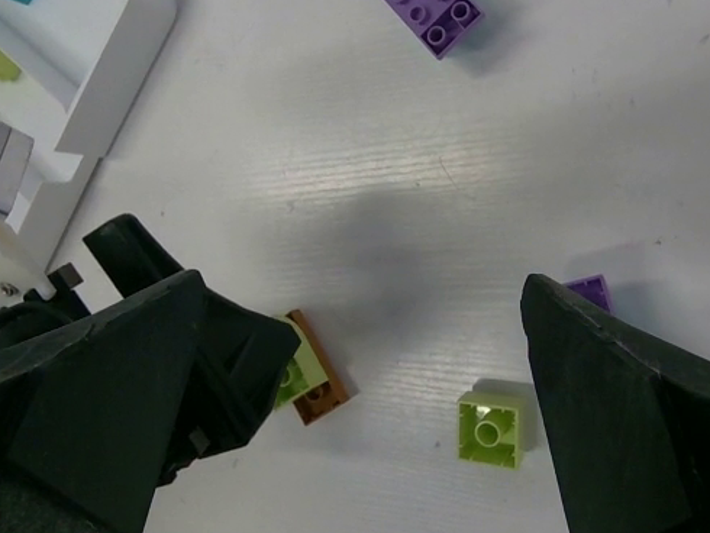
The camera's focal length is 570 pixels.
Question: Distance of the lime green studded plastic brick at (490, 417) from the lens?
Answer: 28.8 centimeters.

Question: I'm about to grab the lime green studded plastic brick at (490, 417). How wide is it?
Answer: 3.3 centimeters.

